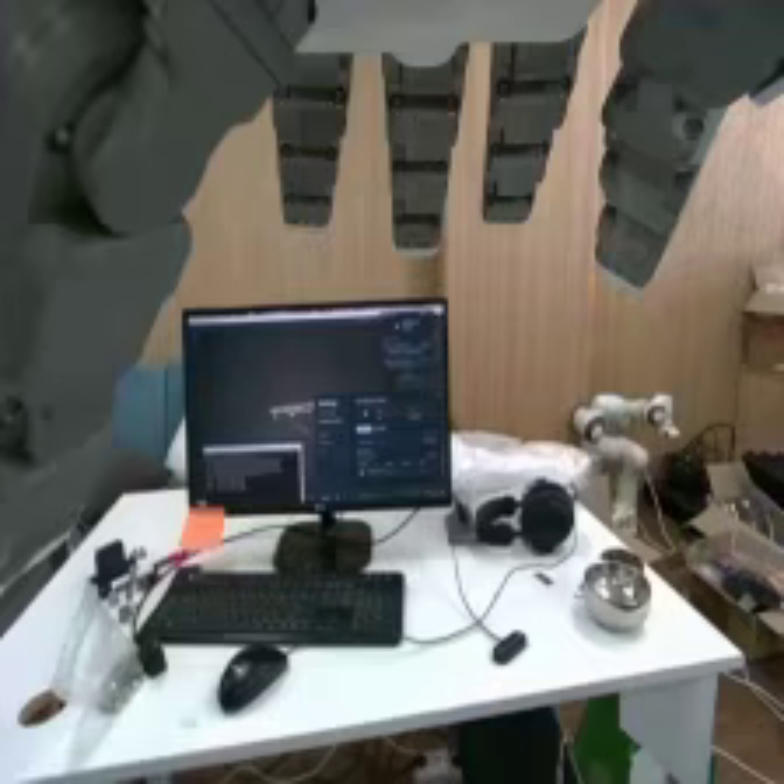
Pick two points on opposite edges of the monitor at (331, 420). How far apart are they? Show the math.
True span ≈ 53.5 cm
Edge pixels: (186, 426), (445, 417)
Span in the image = √((445 − 186)² + (426 − 417)²) = 259 px
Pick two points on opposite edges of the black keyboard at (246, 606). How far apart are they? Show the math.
True span ≈ 42.7 cm
Edge pixels: (163, 605), (401, 610)
Span in the image = √((401 − 163)² + (610 − 605)²) = 238 px
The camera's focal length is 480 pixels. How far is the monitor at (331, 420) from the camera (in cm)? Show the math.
Depth = focal length × true span / span in the image = 480 × 53.5 / 259 = 99.2 cm
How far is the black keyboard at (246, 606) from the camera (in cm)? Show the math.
Depth = focal length × true span / span in the image = 480 × 42.7 / 238 = 86.1 cm
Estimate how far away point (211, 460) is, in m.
0.989
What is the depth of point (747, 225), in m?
3.030
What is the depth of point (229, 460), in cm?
99.0
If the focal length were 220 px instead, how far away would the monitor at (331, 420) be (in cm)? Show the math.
Depth = focal length × true span / span in the image = 220 × 53.5 / 259 = 45.4 cm
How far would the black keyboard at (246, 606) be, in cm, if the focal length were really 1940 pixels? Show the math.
Depth = focal length × true span / span in the image = 1940 × 42.7 / 238 = 348.1 cm
